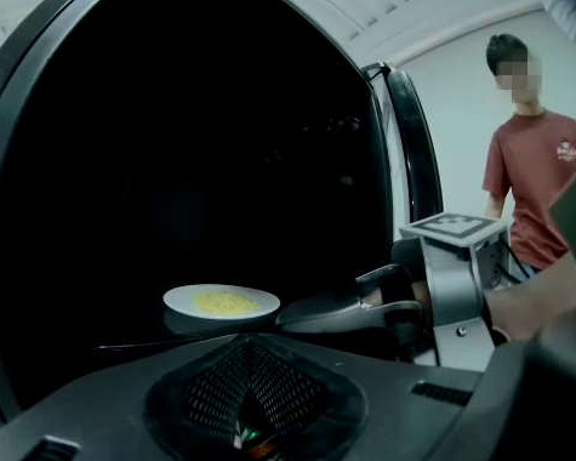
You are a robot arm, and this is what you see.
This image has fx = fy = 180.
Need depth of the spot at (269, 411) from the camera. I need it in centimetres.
7.3 centimetres
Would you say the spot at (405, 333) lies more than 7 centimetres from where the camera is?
yep
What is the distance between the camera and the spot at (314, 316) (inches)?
4.4 inches
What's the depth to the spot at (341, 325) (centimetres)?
10.6 centimetres
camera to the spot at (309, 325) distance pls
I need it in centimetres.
11.4 centimetres
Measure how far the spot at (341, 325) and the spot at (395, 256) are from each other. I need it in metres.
0.059 metres
